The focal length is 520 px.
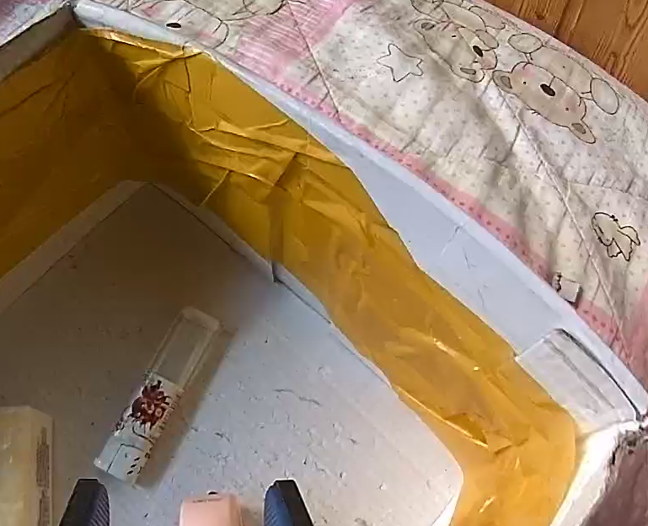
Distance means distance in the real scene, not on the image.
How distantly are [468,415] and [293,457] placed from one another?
0.075m

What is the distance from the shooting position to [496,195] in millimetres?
277

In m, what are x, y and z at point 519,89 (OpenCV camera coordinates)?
(0.136, -0.118, 0.321)

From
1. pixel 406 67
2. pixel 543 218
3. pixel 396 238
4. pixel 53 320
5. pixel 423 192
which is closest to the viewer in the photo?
pixel 423 192

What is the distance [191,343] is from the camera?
21.8cm

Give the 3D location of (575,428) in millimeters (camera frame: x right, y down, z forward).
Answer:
(71, 40, 126)

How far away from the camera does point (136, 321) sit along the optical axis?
0.735ft

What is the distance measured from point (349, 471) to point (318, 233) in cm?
9.9

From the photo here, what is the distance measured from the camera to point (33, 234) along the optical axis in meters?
0.215

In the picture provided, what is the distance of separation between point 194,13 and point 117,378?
0.871 ft

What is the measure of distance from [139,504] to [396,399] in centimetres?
11.8

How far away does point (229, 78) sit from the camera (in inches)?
5.64

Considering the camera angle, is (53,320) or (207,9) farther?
(207,9)

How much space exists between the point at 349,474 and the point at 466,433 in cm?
5.2

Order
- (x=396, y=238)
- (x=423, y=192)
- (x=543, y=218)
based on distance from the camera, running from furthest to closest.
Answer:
1. (x=543, y=218)
2. (x=396, y=238)
3. (x=423, y=192)

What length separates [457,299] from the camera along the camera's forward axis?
0.141 m

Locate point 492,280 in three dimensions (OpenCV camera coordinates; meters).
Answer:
(0.042, 0.003, 0.125)

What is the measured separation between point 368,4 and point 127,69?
0.772 ft

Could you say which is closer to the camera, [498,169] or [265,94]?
[265,94]

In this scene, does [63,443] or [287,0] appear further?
[287,0]

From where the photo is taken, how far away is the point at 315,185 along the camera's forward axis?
157 mm

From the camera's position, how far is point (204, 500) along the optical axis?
0.172 m

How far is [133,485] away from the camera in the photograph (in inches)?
7.52
